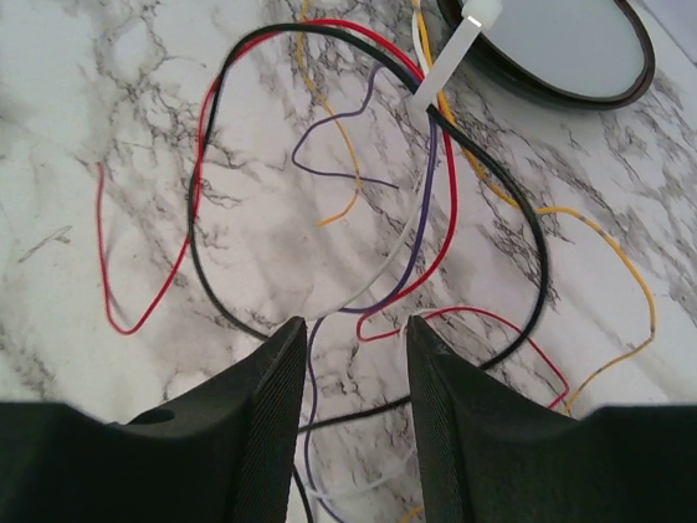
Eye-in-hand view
Tell me the distance from the camera to the surface at (470, 95).
(1) 0.37 m
(2) 0.22 m
(3) 0.64 m
Answer:
(1) 0.37 m
what is distance between the surface at (305, 59) and the surface at (383, 145)
(1) 0.18 m
(2) 0.09 m
(3) 0.04 m
Answer:
(2) 0.09 m
Say the depth of the surface at (460, 198).
(1) 0.71 m
(2) 0.33 m
(3) 0.15 m
Answer:
(2) 0.33 m
Relative to the camera, is the surface at (305, 59) farther off than the surface at (260, 174)?
(1) No
(2) Yes
Answer:
(2) Yes
The surface at (451, 281) from the surface at (460, 198), distance?
(1) 0.06 m
(2) 0.14 m
Answer:
(1) 0.06 m
Say whether the surface at (383, 145) is located less than 0.2 m from the camera that shot this.
(1) No
(2) Yes
Answer:
(1) No
In terms of distance from the camera, does the surface at (451, 281) exceed the surface at (126, 278)?
(1) Yes
(2) No
Answer:
(1) Yes
